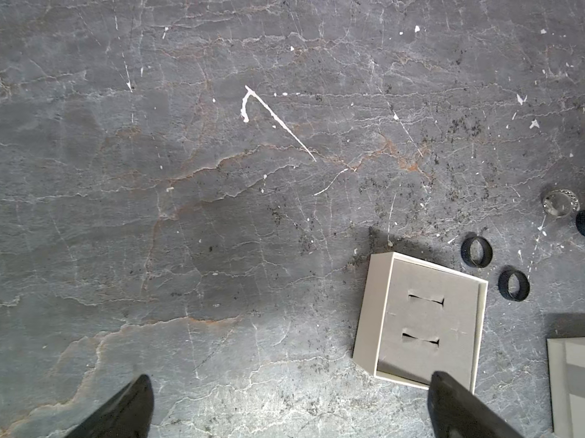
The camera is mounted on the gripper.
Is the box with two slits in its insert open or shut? Open, with no lid on
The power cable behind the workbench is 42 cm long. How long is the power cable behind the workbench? 42 cm
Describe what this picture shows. A gripper's two dark fingers reach in over a grey, marble-like surface with a pale box holding a slitted insert, a few small rings, and part of another pale box at the right edge.
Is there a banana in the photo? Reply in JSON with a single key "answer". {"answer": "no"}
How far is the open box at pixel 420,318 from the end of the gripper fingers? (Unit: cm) 12.2
